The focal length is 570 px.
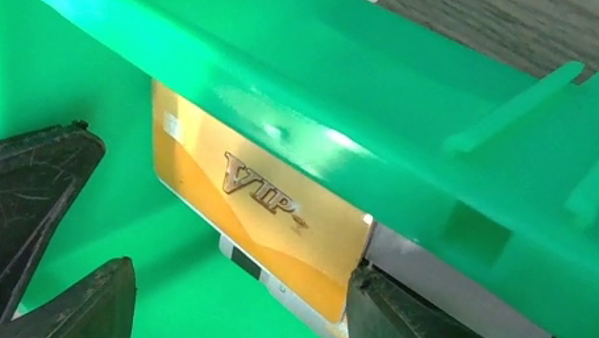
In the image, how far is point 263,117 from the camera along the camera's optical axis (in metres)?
0.085

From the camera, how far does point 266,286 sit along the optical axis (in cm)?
19.2

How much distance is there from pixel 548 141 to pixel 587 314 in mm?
31

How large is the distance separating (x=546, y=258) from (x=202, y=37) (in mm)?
57

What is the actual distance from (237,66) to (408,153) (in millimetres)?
28

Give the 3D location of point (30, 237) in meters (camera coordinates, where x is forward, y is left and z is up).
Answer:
(0.155, 0.076, -0.019)

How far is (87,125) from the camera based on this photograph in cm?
16.0

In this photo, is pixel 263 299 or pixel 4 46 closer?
pixel 4 46

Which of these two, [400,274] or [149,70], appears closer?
[149,70]

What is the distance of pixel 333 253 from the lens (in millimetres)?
145

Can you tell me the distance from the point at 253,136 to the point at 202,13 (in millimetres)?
33

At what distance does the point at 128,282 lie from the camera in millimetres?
139

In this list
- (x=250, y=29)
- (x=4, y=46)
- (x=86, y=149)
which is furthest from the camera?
(x=86, y=149)

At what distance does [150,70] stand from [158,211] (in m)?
0.111

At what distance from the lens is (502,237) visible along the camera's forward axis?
0.071 metres

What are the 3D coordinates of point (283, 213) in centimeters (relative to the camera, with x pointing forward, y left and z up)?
(15.0, 0.4, -1.2)

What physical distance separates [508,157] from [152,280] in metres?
0.133

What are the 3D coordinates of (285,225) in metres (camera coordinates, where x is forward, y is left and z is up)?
(0.151, 0.004, -0.015)

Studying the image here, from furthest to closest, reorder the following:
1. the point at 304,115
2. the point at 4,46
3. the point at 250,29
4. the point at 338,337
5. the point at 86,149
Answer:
the point at 338,337
the point at 86,149
the point at 4,46
the point at 250,29
the point at 304,115

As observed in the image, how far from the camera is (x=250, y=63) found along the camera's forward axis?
0.085 m

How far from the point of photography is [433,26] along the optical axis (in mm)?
144

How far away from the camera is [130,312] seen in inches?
5.58

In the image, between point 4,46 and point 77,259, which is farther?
point 77,259
